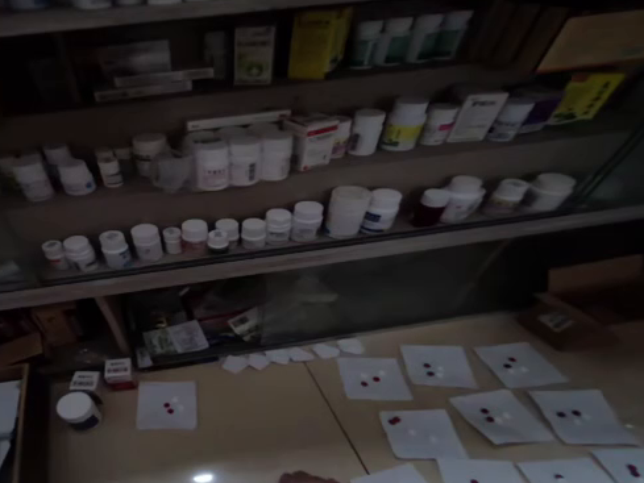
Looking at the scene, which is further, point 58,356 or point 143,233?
point 58,356

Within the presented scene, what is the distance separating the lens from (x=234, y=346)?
0.75m

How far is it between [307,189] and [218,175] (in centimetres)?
14.3

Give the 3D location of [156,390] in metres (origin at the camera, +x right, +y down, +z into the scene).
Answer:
(-0.269, 0.337, 0.648)

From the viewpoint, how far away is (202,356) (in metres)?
0.73

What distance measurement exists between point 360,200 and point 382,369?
416 millimetres

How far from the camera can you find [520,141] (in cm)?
69.4

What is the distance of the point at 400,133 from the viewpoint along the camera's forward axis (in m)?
0.61

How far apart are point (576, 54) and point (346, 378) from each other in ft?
2.13

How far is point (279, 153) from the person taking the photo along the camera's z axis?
50.2 cm

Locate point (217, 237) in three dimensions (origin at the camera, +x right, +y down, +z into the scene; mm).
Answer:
(-131, -8, 530)

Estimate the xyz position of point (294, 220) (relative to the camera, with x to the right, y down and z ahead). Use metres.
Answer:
(-0.038, -0.038, 0.582)

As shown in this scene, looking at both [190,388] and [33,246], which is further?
[190,388]

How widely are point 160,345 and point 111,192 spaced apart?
0.41m

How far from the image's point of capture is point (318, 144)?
54.0 centimetres

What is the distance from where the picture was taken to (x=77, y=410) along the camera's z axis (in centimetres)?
52.3

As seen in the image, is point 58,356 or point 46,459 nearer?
point 46,459

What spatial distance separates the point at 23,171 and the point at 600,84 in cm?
72.5

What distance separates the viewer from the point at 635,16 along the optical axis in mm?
589

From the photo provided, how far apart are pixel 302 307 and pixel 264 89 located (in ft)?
1.58

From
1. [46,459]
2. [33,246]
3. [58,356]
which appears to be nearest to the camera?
[33,246]

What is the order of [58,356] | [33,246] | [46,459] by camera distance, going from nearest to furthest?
[33,246] < [46,459] < [58,356]

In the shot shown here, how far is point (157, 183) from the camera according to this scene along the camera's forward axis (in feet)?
1.54
